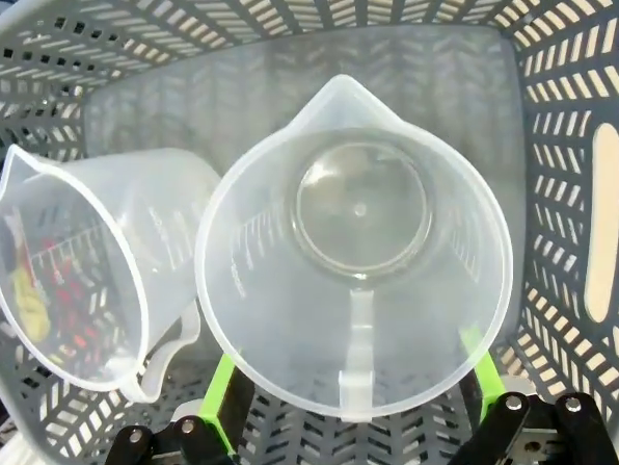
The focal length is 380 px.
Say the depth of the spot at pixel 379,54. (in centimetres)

19.0

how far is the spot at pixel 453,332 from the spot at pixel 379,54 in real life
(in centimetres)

14.9

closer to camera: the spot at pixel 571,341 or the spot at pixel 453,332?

spot at pixel 453,332

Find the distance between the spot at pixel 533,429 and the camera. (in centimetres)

7.8

